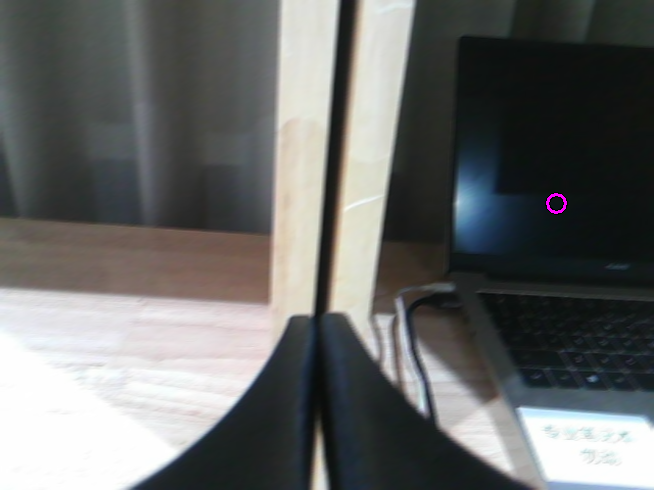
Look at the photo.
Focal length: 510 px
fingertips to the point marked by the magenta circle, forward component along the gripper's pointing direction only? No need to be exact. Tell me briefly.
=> Roughly 32cm ahead of the tips.
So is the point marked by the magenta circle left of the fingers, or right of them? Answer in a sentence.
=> Pretty sure it's right.
